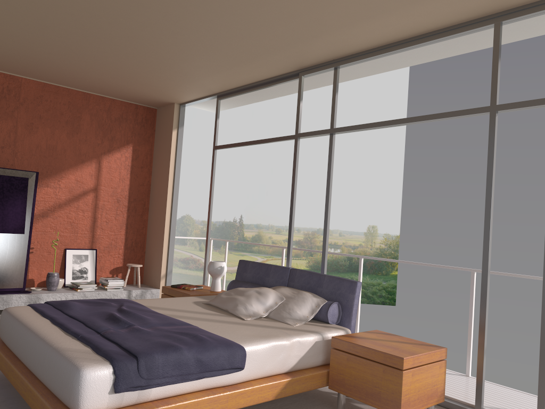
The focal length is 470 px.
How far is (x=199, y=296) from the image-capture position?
16.2 ft

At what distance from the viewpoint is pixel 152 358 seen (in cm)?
267

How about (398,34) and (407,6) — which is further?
(398,34)

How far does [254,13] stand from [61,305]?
2.90m

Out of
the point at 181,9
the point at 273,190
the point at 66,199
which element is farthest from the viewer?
the point at 273,190

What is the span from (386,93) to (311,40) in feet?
70.0

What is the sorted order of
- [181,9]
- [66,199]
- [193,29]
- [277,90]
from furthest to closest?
[66,199] → [277,90] → [193,29] → [181,9]

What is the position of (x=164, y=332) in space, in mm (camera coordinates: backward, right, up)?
(-3161, -725, -857)

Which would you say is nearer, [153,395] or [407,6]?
[153,395]

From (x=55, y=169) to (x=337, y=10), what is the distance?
187 inches

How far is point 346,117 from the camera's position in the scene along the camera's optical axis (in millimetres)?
24590

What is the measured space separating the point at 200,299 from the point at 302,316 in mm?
1300

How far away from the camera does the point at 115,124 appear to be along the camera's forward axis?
288 inches

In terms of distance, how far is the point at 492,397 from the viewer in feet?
12.8

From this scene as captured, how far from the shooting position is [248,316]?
3975 millimetres

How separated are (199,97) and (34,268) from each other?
3.35m

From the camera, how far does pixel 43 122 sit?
663 cm

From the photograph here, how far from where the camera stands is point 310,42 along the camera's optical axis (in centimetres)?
458

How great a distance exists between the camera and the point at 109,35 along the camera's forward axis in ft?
15.7

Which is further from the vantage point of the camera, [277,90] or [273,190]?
[273,190]

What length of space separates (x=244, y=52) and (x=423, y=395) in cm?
364

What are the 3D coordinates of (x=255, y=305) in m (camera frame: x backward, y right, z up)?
(-4.08, -0.15, -0.88)

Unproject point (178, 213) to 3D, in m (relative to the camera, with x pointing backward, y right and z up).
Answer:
(-24.11, -4.83, -0.45)
